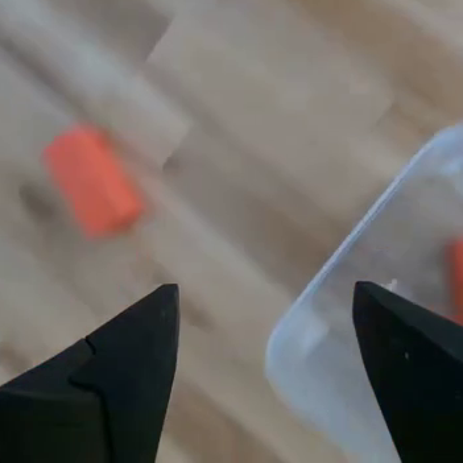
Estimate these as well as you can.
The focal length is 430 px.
You're looking through the wrist camera. How would you move to aim straight at the orange block located at (83, 164)?
(A) left by 10 cm and up by 0 cm
(B) right by 10 cm and up by 0 cm
A
How much further along its pointing direction must the tool tip go to reach the level of the orange block located at (83, 164)?
(A) 15 cm
(B) 30 cm
(C) 8 cm
A
